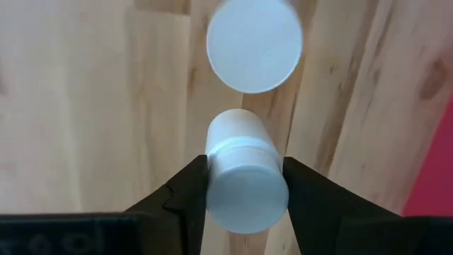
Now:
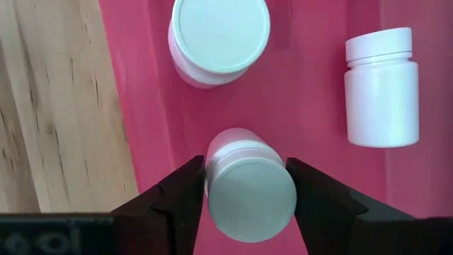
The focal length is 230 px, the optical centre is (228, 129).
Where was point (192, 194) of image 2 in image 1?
on the gripper
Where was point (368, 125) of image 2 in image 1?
out of view
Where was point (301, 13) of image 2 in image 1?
out of view
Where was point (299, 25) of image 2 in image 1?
out of view
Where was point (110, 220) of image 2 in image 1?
on the gripper
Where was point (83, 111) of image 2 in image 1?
[405, 66]
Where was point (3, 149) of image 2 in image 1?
[342, 82]
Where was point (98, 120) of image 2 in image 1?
[411, 76]
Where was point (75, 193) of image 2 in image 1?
[368, 126]
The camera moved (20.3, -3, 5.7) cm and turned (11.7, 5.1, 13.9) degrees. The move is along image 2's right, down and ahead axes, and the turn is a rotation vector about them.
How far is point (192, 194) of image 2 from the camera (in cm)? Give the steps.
In image 1: it moves with the camera, so can't triangulate
Depth by eye: about 7.9 cm
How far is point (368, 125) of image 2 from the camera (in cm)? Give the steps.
In image 1: out of view, so can't triangulate
Depth by eye: about 14.2 cm
